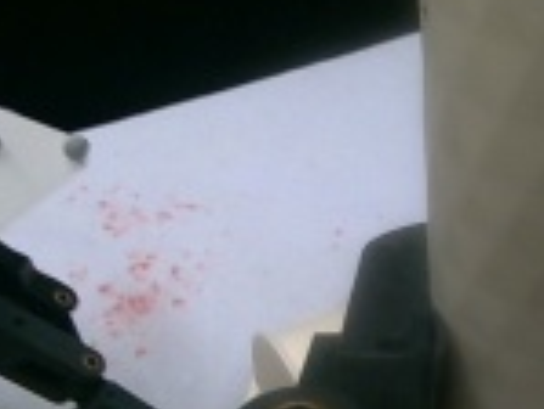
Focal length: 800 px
Prompt: What's the distance to point column 151, row 323 from the camera position?
Response: ~345 mm.

Prompt: I want to know how far point column 396, row 104 is from the camera.
Response: ~506 mm.

Prompt: What is the direct line distance between point column 494, row 1 and point column 319, row 290?
Response: ~293 mm.

